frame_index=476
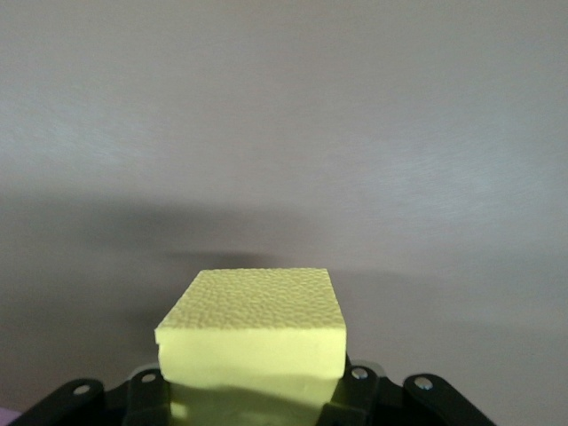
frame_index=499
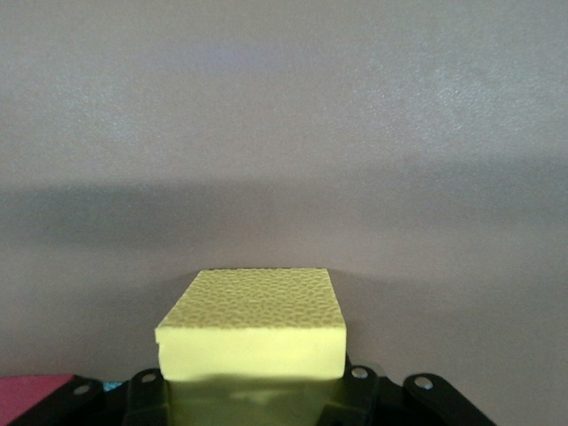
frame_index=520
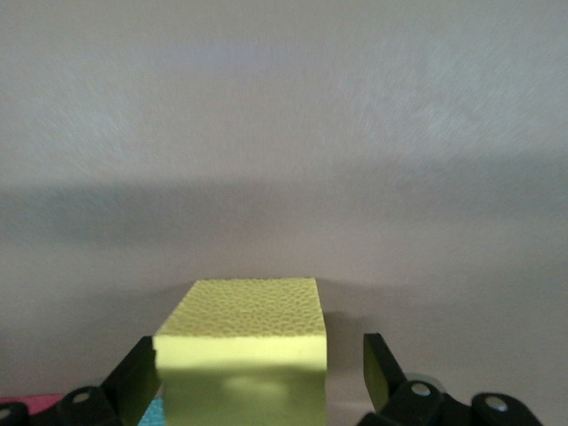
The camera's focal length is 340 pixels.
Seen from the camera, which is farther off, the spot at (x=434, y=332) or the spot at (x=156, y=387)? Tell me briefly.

That would be the spot at (x=434, y=332).

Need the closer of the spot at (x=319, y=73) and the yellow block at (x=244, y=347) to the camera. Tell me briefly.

The yellow block at (x=244, y=347) is in front.

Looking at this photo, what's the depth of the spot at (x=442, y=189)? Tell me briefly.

16.3 cm, roughly.

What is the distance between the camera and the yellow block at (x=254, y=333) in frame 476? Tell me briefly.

Roughly 10.3 cm.

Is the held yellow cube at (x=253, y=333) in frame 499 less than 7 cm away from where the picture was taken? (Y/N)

N

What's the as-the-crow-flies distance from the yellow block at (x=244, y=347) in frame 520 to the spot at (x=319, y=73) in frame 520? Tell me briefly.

It comes to 11.9 cm.

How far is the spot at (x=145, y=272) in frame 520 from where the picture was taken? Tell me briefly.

It's 17.1 cm away.

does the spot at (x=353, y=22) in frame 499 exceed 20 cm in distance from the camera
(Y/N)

N

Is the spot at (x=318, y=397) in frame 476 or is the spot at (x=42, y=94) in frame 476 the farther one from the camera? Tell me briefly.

The spot at (x=42, y=94) in frame 476, I'd say.

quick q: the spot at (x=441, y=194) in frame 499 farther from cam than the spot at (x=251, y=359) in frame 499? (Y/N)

Y

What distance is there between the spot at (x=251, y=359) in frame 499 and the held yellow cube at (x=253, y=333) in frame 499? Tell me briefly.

I'd say 0.9 cm.

